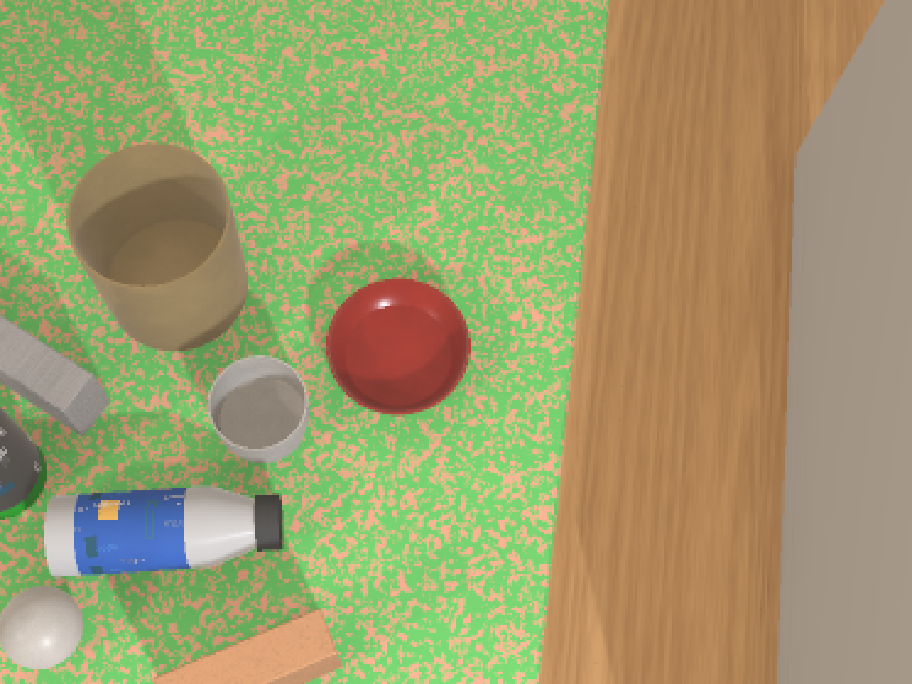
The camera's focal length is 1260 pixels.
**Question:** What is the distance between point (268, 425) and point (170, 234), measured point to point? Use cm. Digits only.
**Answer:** 13.7

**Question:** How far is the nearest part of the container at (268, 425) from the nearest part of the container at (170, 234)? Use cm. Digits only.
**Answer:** 3.2

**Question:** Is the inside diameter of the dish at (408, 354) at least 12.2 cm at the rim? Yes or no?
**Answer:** No.

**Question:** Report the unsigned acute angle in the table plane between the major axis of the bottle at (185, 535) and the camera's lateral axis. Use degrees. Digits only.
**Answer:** 4

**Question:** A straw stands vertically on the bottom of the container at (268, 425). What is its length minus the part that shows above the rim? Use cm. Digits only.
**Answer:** 2.8

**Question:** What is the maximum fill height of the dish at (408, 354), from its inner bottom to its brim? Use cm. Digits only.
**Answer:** 1.6

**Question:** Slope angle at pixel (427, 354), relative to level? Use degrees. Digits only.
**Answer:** 0

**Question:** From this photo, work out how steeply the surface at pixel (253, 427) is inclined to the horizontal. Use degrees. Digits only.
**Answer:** 0

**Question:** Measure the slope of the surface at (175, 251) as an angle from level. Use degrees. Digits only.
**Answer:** 0

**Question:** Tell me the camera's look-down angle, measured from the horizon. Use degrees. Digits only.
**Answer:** 69

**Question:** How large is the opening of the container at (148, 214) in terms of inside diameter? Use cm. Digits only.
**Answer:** 8.4

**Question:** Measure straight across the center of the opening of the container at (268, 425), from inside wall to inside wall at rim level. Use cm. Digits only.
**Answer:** 5.3

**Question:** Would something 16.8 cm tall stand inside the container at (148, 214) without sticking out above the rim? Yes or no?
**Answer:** No.

